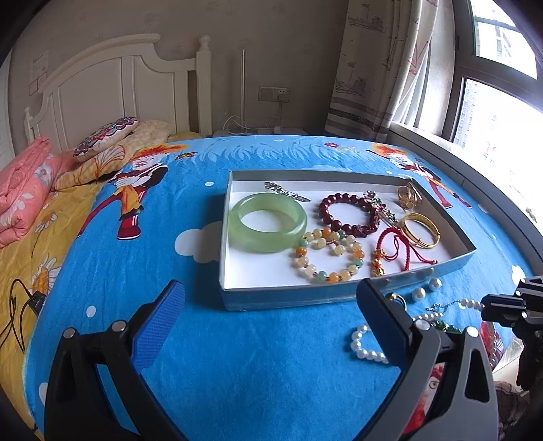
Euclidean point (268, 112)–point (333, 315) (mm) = 1155
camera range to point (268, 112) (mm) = 1066
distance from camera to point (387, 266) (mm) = 185
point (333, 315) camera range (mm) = 148
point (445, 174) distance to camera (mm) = 439
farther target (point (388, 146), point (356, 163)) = point (388, 146)
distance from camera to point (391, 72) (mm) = 521
